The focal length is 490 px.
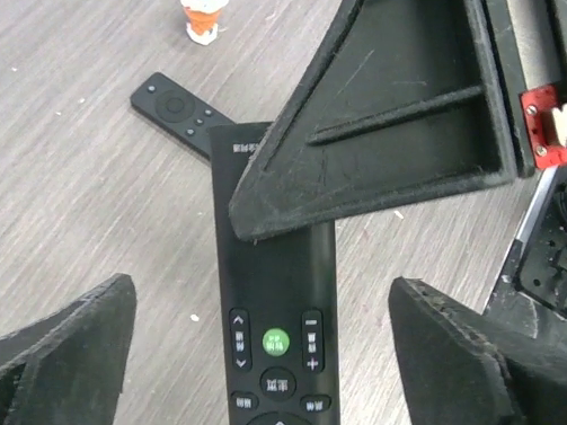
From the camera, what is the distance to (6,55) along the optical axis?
1.357 ft

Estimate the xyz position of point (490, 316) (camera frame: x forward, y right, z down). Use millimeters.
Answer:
(387, 166, 83)

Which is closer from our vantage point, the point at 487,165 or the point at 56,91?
the point at 487,165

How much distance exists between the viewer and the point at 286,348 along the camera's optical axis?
0.157 m

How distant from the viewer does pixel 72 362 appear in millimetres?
97

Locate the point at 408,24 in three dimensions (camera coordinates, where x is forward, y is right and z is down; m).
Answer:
(0.132, 0.033, -0.050)

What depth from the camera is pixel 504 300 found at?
15.51 inches

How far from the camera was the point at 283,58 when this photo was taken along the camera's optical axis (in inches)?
17.88

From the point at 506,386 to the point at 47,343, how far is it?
82mm

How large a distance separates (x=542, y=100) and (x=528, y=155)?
0.043 ft

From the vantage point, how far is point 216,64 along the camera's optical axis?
44.1cm

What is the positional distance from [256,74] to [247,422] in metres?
0.342

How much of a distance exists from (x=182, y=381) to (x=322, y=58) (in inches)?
10.69

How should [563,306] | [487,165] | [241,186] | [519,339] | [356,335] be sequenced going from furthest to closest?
[563,306], [356,335], [241,186], [487,165], [519,339]

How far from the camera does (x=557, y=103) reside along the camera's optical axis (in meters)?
0.116

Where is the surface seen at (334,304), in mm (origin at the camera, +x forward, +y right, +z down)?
(160, 17, 31)

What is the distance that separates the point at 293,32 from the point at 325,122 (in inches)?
14.09

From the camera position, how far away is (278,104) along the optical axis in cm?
43.5

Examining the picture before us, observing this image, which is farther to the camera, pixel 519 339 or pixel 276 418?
pixel 276 418

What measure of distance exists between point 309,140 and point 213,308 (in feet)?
0.800

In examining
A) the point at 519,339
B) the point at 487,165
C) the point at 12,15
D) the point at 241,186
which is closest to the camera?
the point at 519,339

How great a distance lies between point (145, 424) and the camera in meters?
0.323

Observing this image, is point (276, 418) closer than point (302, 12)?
Yes
